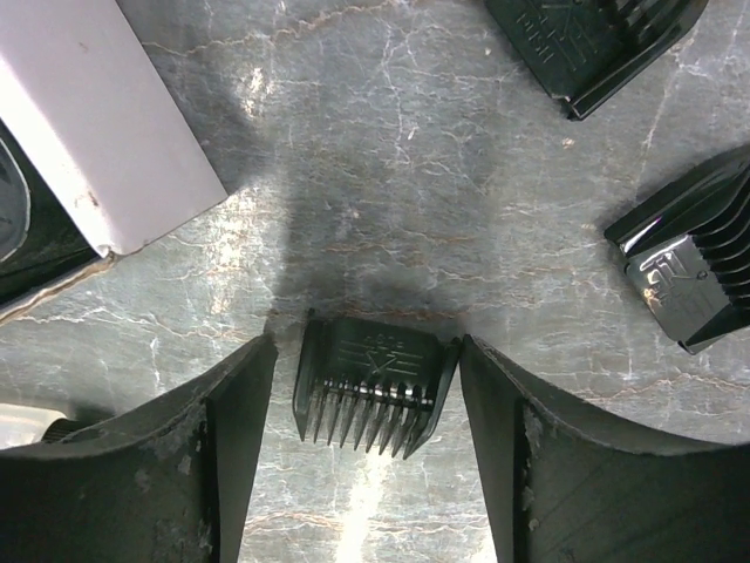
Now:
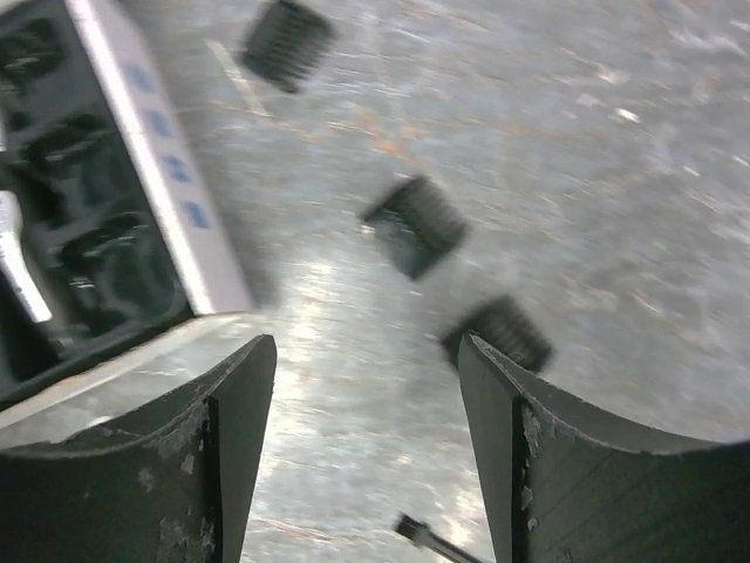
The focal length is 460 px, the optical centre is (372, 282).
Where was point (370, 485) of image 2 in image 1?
[461, 461]
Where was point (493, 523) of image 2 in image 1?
on the gripper
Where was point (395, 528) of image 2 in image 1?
hidden
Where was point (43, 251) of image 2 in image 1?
out of view
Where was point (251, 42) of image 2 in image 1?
out of view
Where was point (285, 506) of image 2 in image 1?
[324, 497]
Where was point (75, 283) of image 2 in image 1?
out of view
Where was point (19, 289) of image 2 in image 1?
out of view
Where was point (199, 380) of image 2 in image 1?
on the gripper
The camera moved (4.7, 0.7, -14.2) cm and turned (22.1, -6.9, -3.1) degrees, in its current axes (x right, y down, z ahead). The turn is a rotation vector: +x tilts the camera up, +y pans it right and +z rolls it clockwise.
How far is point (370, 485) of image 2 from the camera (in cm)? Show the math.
Same point in image 1: (461, 461)
Lens distortion: small
Without the rotation = (461, 461) rotated by (-22.1, 6.9, 3.1) degrees = (537, 738)
Parallax in y = 738 − 485 = 253 px
Pixels from centre = 738 − 282 = 456 px
Depth = (focal length × move down − pixels from centre × move ahead) / parallax = (460 × 0.7 − 456 × (-14.2)) / 253 = (322 − (-6475.2)) / 253 = 6797.2 / 253 = 26.9 cm
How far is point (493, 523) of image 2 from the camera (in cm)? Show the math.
Same point in image 1: it moves with the camera, so can't triangulate
Depth ≈ 11.2 cm
